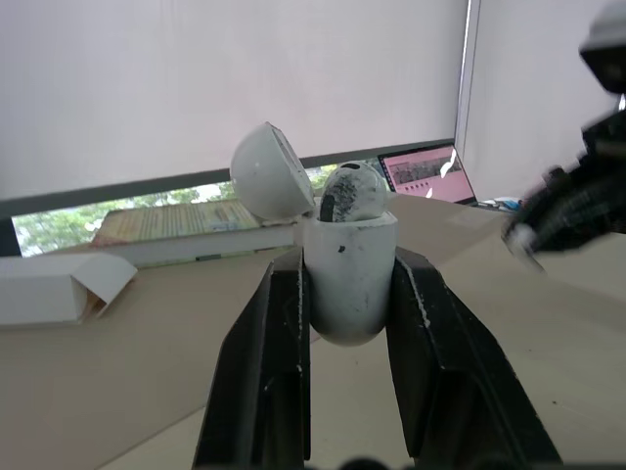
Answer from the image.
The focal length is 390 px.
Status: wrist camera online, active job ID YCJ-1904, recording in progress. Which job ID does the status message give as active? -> YCJ-1904
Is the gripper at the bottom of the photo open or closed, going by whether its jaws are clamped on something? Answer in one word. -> Closed
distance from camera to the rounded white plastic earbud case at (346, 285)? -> about 7.7 cm
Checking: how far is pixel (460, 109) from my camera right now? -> about 128.7 cm
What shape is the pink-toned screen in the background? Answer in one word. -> Rectangular
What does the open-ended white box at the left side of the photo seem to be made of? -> Cardboard or paper
